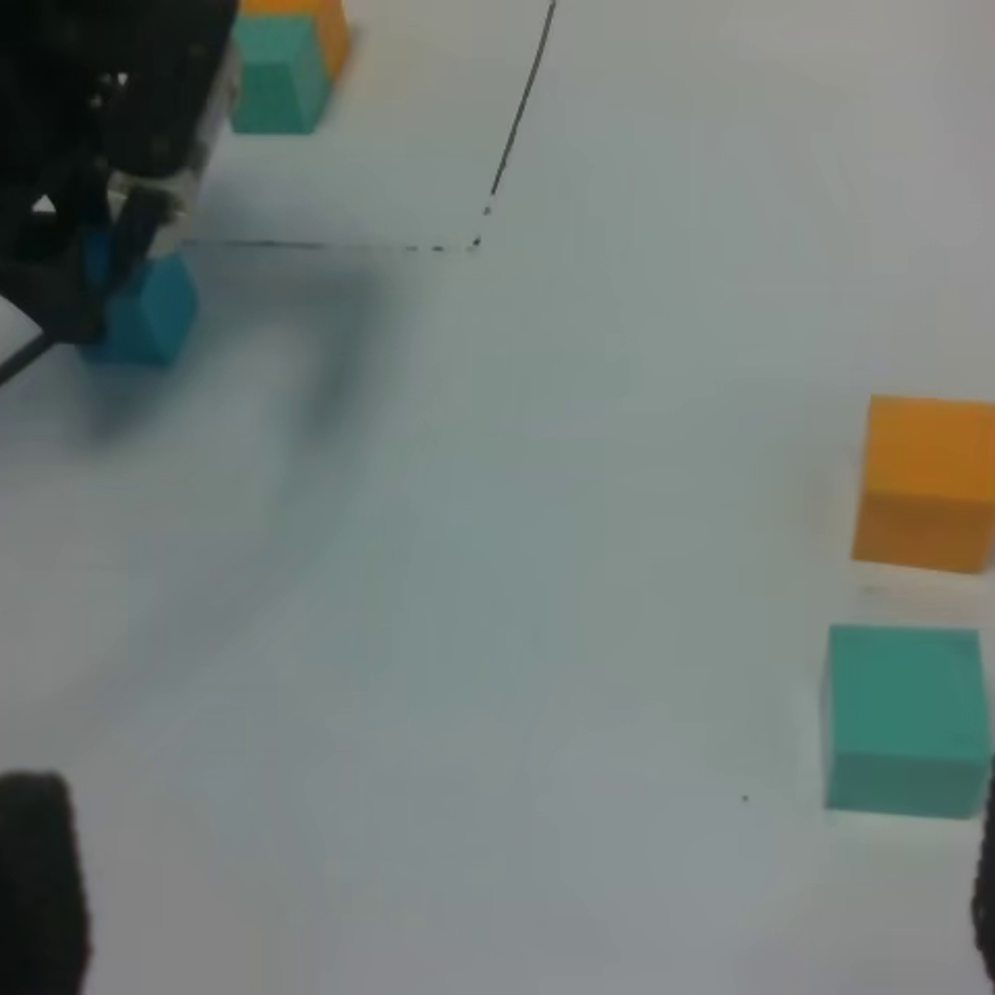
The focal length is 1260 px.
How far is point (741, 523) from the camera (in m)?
0.43
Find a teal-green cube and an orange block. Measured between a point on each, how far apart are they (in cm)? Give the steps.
Teal-green cube: at (902, 695), depth: about 34.9 cm
Orange block: at (931, 502), depth: about 38.8 cm
Gap across the image: about 5.7 cm
Depth gap = 38.8 - 34.9 = 3.9 cm
Straight-line distance = sqrt(gap across the image^2 + depth gap^2) = sqrt(5.7^2 + 3.9^2) = 6.9 cm
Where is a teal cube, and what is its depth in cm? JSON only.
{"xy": [152, 309], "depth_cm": 48.5}
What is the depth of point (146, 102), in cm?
37.3
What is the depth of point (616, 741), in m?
0.39
